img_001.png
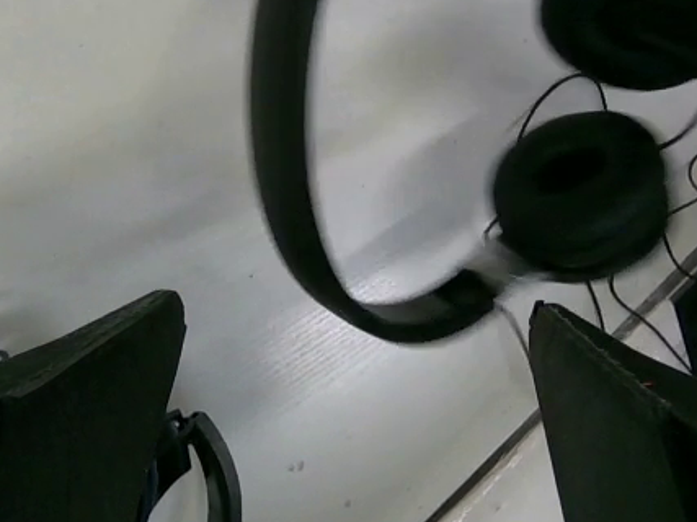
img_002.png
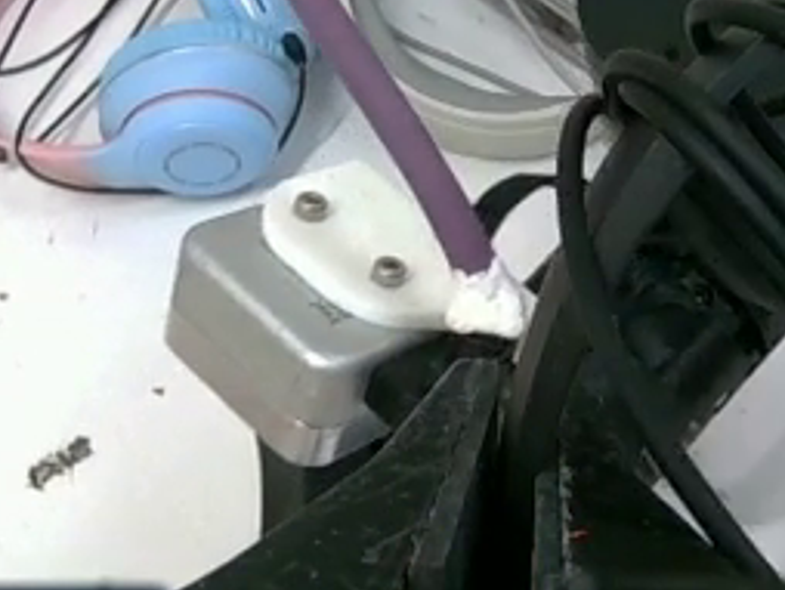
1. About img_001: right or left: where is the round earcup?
right
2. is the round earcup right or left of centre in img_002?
left
